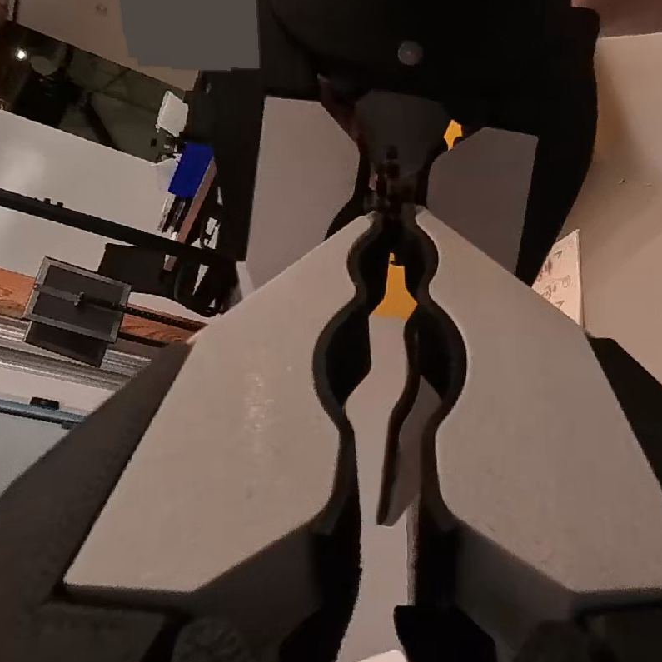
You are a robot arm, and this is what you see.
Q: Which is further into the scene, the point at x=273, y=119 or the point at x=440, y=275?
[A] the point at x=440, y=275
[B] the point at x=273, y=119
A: [B]
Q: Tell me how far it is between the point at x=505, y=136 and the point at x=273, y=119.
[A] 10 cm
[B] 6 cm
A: [B]
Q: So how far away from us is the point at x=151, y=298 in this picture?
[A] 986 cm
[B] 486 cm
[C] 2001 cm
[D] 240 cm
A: [B]
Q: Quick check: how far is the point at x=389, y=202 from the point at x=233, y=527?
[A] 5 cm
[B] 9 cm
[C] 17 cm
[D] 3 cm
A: [B]
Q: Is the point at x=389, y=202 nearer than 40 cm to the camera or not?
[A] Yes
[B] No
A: [A]
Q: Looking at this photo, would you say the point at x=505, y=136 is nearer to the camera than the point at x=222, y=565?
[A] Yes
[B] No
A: [B]
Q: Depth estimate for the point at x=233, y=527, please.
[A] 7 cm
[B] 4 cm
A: [A]
